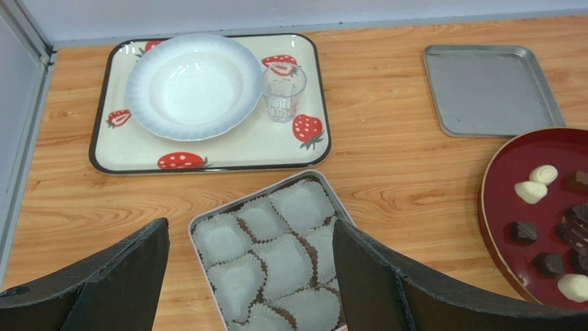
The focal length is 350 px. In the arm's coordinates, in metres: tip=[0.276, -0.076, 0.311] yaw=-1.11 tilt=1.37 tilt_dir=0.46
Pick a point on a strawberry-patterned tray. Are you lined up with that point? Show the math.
Strawberry-patterned tray: pixel (265, 144)
Where the gripper would land if lowered straight down: (255, 315)
Gap right in the image ~ 0.014 m
Gap up in the image ~ 0.246 m
Image right, in the arm's axes = (cos(yaw), sin(yaw)) = (cos(-1.11), sin(-1.11)) = (0.445, -0.896)
Image up, in the arm's axes = (-sin(yaw), cos(yaw)) = (0.896, 0.445)
Move = gap right * image right + gap up * image up = 0.014 * (0.445, -0.896) + 0.246 * (0.896, 0.445) = (0.227, 0.097) m
Target = tip + move = (0.276, -0.076) + (0.227, 0.097) = (0.503, 0.021) m
Distance to move = sqrt(0.227**2 + 0.097**2) = 0.247 m
Lined up (within 0.02 m)? 0.247 >= 0.02, so no
